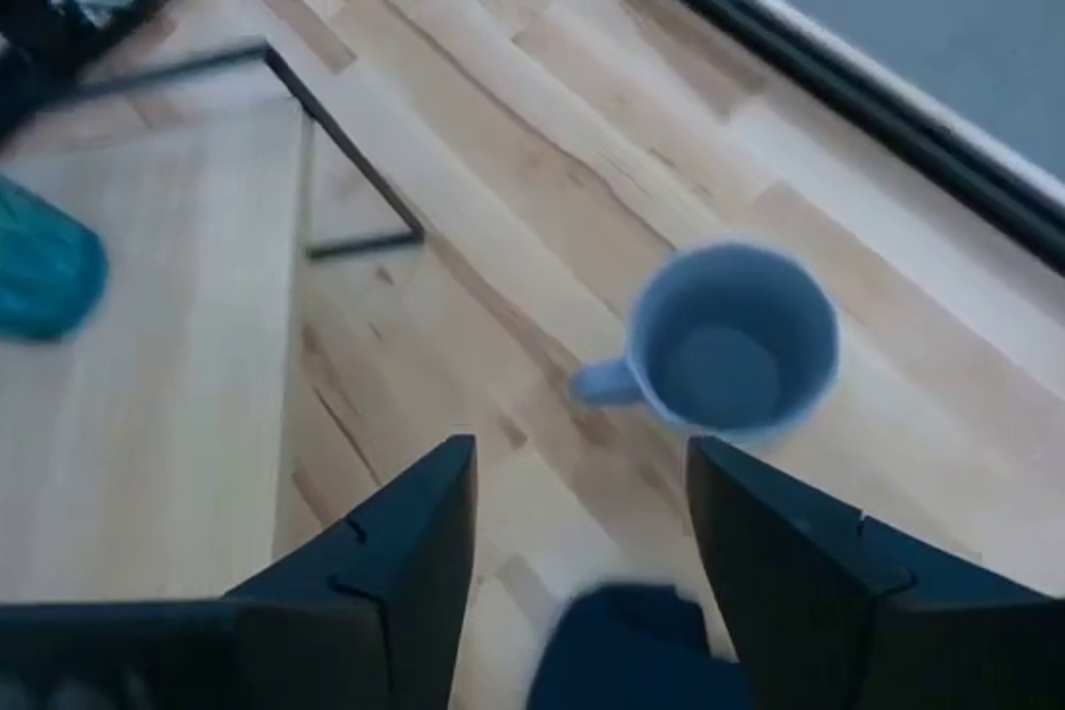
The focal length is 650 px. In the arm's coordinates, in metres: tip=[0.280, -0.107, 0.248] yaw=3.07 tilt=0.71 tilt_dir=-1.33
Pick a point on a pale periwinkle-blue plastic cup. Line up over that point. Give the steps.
Pale periwinkle-blue plastic cup: at (726, 365)
Going straight down, the gripper lands at: (679, 530)
Error right in the image ≈ 0.031 m
Error up in the image ≈ 0.087 m
Image right, in the arm's axes = (cos(yaw), sin(yaw)) = (cos(3.07), sin(3.07)) = (-0.997, 0.072)
Image up, in the arm's axes = (-sin(yaw), cos(yaw)) = (-0.072, -0.997)
Move = error right × image right + error up × image up = 0.031 × (-0.997, 0.072) + 0.087 × (-0.072, -0.997) = (-0.037, -0.085) m
Goal = tip + move = (0.280, -0.107) + (-0.037, -0.085) = (0.243, -0.192) m
Distance to move = √((-0.037)² + (-0.085)²) = 0.093 m
Lined up before the move (within 0.02 m)? 0.093 ≥ 0.02, so no
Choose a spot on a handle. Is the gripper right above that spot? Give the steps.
Handle: at (604, 383)
Going straight down, the gripper lands at: (679, 530)
Error right in the image ≈ -0.025 m
Error up in the image ≈ 0.061 m
Image right, in the arm's axes = (cos(yaw), sin(yaw)) = (cos(3.07), sin(3.07)) = (-0.997, 0.072)
Image up, in the arm's axes = (-sin(yaw), cos(yaw)) = (-0.072, -0.997)
Move = error right × image right + error up × image up = -0.025 × (-0.997, 0.072) + 0.061 × (-0.072, -0.997) = (0.021, -0.063) m
Goal = tip + move = (0.280, -0.107) + (0.021, -0.063) = (0.301, -0.170) m
Distance to move = √(0.021² + (-0.063)²) = 0.066 m
Lined up (within 0.02 m)? 0.066 ≥ 0.02, so no
